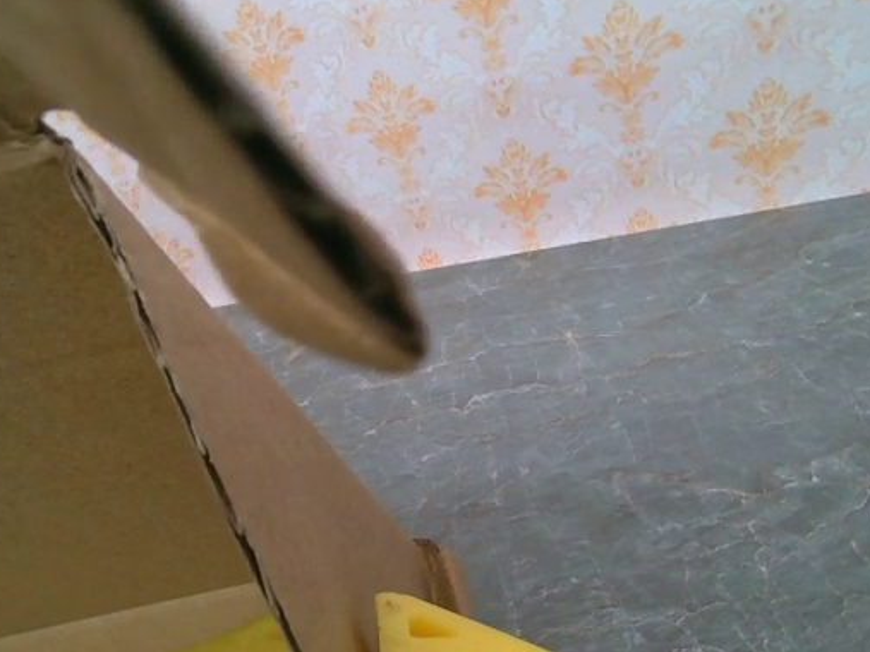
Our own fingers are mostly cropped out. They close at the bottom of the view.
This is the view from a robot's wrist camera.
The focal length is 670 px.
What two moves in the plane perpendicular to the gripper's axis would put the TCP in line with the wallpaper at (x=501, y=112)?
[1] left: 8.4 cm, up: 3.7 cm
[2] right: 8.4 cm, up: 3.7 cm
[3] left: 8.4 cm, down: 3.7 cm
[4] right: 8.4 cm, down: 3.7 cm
[2] right: 8.4 cm, up: 3.7 cm
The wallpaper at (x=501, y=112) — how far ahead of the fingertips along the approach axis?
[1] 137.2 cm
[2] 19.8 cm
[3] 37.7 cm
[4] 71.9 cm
[3] 37.7 cm
